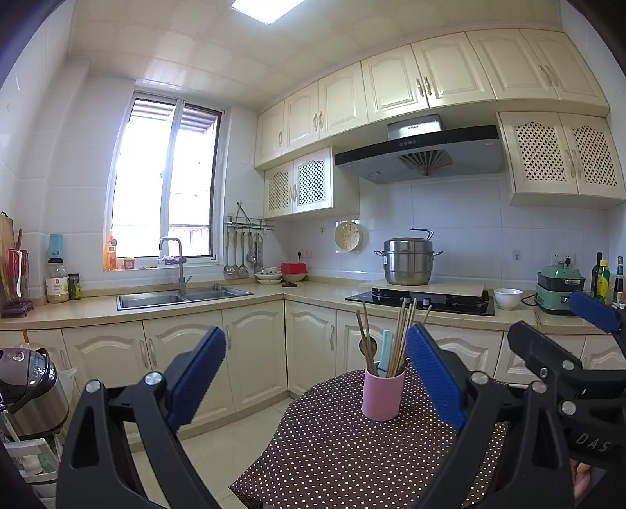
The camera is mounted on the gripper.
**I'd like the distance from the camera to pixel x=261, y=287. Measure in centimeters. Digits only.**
165.7

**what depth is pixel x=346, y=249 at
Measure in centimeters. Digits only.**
169.6

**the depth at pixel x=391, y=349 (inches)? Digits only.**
17.7

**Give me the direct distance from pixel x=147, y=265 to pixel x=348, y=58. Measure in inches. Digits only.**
76.2

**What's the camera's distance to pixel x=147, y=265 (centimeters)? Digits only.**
134.6

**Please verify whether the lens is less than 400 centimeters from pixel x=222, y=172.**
Yes

